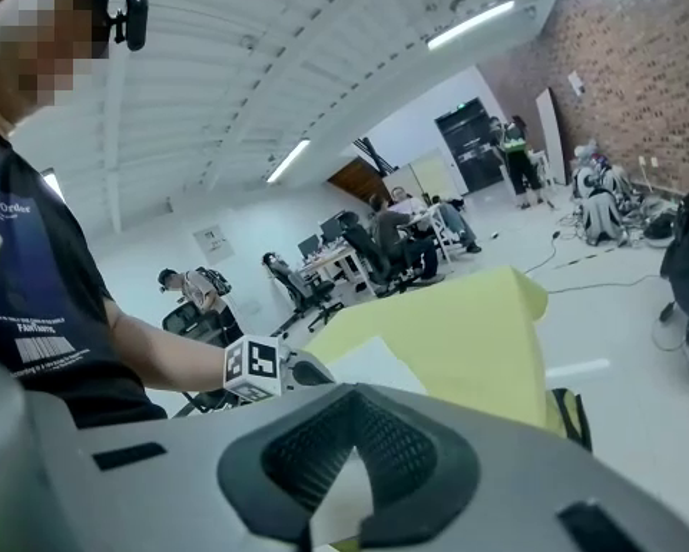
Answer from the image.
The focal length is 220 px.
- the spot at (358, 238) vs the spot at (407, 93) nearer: The spot at (358, 238).
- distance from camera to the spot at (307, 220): 499 centimeters.
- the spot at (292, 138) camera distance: 358 centimeters.
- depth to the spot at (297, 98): 252 centimeters.
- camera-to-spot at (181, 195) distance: 310 centimeters.
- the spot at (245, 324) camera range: 336 centimeters.
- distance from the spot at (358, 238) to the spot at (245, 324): 247 centimeters.
